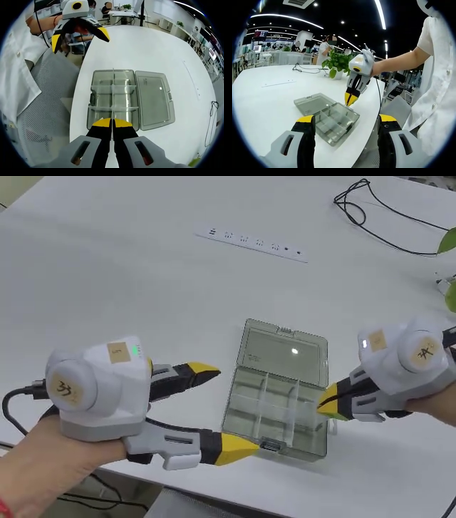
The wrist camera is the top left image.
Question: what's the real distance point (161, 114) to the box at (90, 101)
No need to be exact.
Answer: 191 mm

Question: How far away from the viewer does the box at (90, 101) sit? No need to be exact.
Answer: 171 mm

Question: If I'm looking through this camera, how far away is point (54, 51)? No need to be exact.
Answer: 94 mm

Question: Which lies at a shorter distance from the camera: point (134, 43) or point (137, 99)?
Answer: point (137, 99)

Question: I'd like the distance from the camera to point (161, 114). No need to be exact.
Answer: 159 mm

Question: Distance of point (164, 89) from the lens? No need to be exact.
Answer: 191 mm

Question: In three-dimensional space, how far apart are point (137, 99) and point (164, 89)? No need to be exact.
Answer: 105 mm

